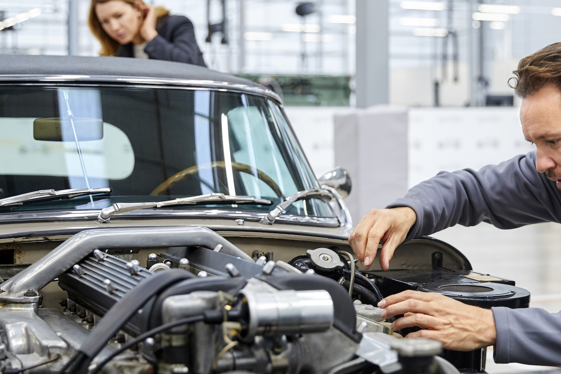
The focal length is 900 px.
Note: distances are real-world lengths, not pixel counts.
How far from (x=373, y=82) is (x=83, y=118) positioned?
495 centimetres

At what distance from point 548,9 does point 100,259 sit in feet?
83.5

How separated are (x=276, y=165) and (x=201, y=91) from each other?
0.38 metres

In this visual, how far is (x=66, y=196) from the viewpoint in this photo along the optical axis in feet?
9.04

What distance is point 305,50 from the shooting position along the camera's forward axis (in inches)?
845

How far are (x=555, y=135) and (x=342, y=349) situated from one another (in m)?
0.85

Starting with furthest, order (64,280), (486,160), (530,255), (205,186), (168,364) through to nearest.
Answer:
(486,160) → (530,255) → (205,186) → (64,280) → (168,364)

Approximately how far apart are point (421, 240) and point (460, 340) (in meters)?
0.94

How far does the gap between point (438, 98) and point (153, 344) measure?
46.8 feet

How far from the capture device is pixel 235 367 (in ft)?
5.68

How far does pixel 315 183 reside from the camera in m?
3.34

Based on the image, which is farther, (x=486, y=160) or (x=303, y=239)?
(x=486, y=160)

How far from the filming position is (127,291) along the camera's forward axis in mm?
2105

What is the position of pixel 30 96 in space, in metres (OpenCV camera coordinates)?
(-0.81, -0.29, 2.96)

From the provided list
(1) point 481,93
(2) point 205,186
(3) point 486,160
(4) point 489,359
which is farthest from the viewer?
(1) point 481,93

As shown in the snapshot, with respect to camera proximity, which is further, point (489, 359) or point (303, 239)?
point (489, 359)

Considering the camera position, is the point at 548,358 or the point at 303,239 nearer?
the point at 548,358

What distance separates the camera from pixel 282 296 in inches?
67.6

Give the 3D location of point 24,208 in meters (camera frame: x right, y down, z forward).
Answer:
(-0.76, 0.06, 2.73)

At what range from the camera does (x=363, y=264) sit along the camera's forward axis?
8.06ft

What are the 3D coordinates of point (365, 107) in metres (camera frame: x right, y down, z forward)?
(0.73, -0.68, 7.65)

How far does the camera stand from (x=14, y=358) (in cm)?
202

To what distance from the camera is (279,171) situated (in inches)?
128
